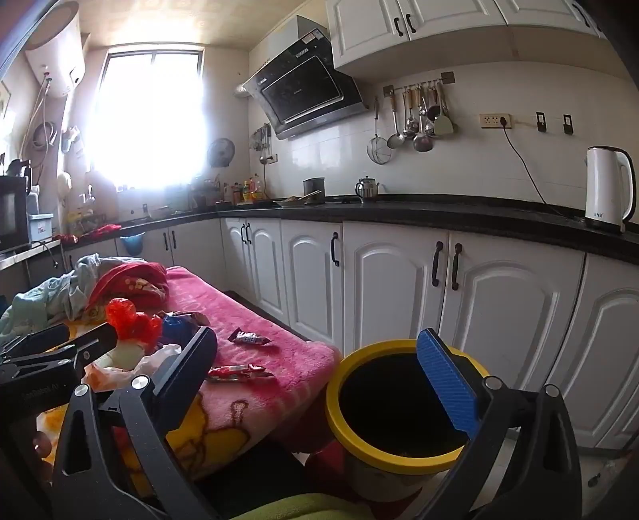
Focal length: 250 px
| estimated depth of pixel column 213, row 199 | 214 centimeters. |
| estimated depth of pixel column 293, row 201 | 124 centimeters. |
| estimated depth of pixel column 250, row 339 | 39 centimeters. |
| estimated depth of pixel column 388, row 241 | 75 centimeters. |
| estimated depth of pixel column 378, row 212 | 74 centimeters. |
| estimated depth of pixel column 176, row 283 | 70 centimeters. |
